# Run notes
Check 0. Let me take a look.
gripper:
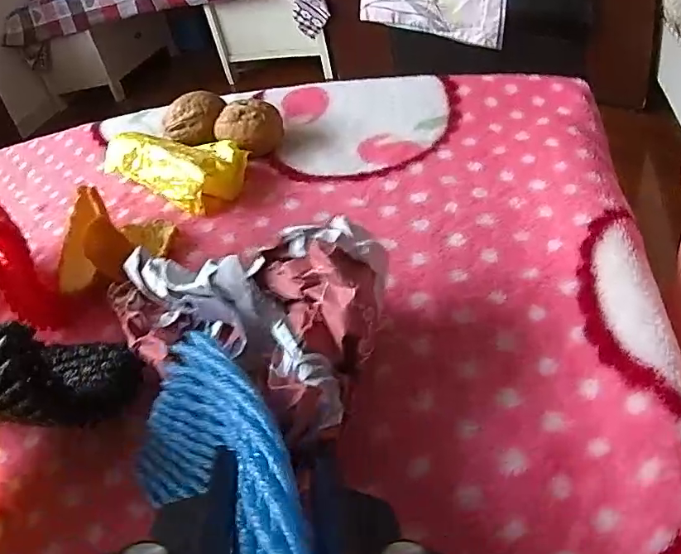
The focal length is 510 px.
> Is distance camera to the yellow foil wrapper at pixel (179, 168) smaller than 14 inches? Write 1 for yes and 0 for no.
1
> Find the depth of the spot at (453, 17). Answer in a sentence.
Relative to the camera, the spot at (453, 17) sits at a depth of 45.8 inches.
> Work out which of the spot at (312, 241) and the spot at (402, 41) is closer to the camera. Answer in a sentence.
Between the spot at (312, 241) and the spot at (402, 41), the one that comes first in depth is the spot at (312, 241).
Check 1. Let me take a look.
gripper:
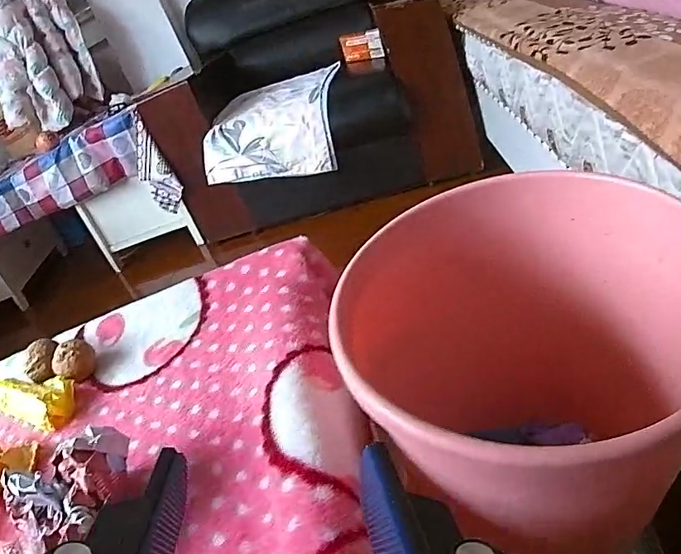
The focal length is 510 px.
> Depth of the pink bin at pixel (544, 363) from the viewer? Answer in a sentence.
The pink bin at pixel (544, 363) sits 14.8 inches from the camera.
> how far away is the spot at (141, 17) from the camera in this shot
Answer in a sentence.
From the lens, the spot at (141, 17) is about 70.0 inches away.
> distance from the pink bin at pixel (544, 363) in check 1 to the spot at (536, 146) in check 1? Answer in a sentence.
The Euclidean distance from the pink bin at pixel (544, 363) in check 1 to the spot at (536, 146) in check 1 measures 27.7 inches.
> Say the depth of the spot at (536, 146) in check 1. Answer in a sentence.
By my estimate, the spot at (536, 146) in check 1 is 37.5 inches from the camera.
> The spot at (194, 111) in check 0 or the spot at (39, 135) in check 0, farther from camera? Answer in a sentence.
Looking at the spot at (194, 111) in check 0 and the spot at (39, 135) in check 0, the one further back is the spot at (39, 135) in check 0.
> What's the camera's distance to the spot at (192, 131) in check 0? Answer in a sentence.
The camera sees the spot at (192, 131) in check 0 at a depth of 10.8 inches.
